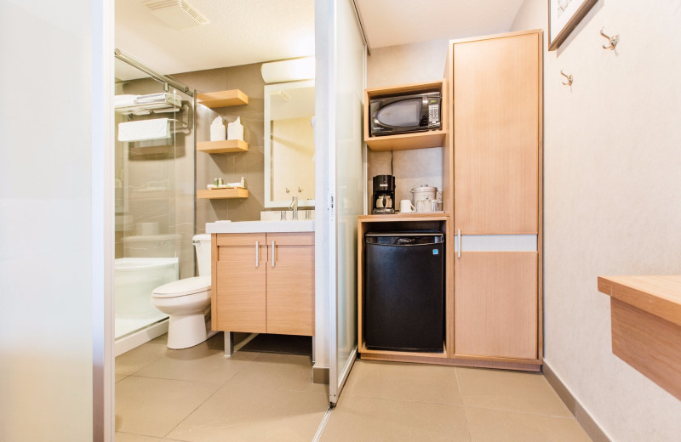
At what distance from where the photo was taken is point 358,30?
7.29 ft

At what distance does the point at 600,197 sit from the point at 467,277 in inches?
34.0

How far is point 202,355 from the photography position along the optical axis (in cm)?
206

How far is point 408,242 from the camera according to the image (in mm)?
1935

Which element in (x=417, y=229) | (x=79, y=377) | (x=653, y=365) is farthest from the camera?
(x=417, y=229)

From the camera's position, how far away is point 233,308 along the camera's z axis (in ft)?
6.43

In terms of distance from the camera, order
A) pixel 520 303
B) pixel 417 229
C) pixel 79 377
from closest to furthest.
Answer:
pixel 79 377 < pixel 520 303 < pixel 417 229

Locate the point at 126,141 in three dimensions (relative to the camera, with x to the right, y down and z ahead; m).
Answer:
(-2.08, -0.77, 2.71)

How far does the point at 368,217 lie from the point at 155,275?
6.82ft

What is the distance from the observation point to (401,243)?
1.94m

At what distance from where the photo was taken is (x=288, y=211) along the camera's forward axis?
254 centimetres

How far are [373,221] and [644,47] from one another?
1.53 m

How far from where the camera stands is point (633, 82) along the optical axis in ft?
3.28

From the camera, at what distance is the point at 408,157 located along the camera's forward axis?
8.30 ft

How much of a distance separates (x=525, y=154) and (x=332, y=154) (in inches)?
50.1

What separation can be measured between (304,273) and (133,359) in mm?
1420

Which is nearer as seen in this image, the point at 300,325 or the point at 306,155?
the point at 300,325

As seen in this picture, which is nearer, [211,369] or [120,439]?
[120,439]

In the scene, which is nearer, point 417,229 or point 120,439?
point 120,439

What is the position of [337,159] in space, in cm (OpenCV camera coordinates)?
(-2, -33, 150)

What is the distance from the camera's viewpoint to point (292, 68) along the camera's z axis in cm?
267

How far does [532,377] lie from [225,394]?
1.85 meters

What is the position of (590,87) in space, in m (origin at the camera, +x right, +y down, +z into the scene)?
(1.12, -0.60, 1.25)
